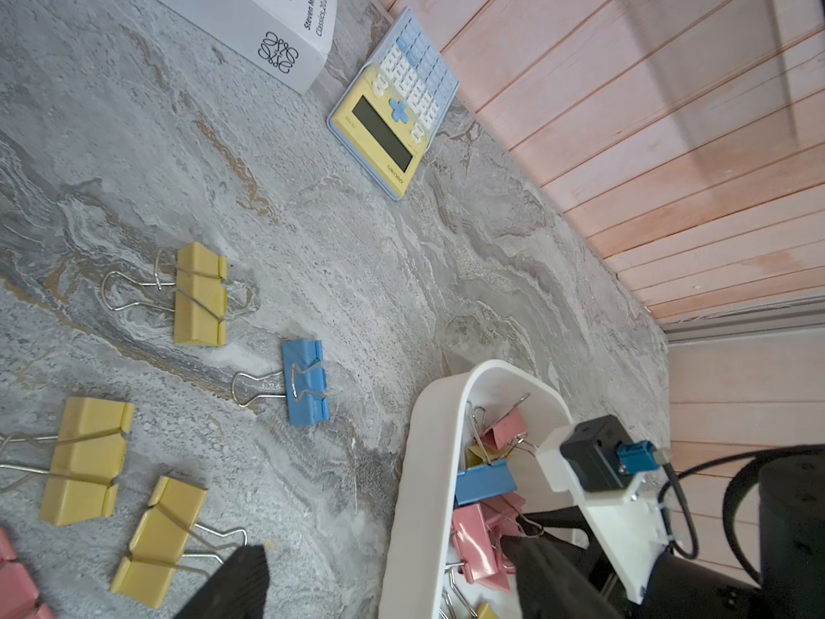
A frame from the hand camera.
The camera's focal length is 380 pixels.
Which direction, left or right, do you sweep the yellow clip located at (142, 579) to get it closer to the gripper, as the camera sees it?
Right.
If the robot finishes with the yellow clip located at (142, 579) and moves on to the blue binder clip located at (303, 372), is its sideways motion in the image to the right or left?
Right.
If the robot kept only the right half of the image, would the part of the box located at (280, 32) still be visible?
No.
